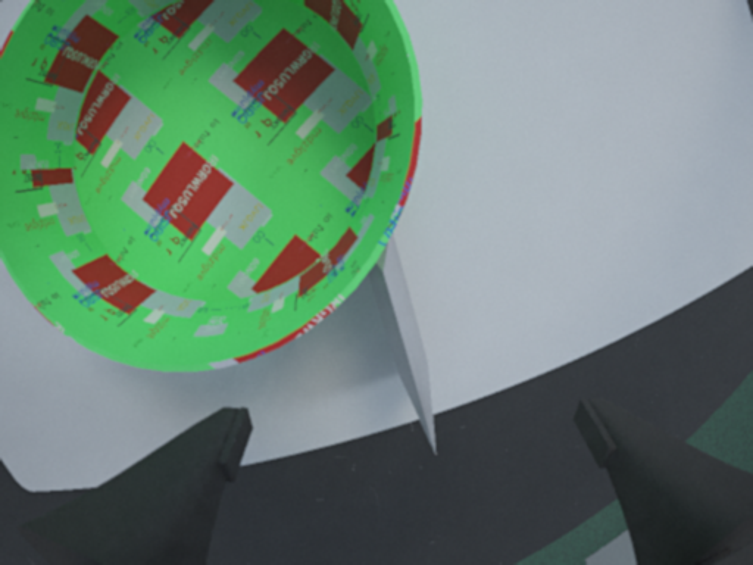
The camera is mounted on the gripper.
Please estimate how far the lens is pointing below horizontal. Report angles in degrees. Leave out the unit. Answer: 72
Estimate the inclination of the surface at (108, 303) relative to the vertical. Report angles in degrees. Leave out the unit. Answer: 0
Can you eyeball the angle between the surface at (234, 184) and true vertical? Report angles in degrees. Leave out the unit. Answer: 90
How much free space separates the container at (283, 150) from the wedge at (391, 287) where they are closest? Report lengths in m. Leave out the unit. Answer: 0.004
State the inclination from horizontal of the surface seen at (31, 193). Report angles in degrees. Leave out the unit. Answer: 90
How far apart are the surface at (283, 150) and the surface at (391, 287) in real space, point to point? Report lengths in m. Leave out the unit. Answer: 0.074
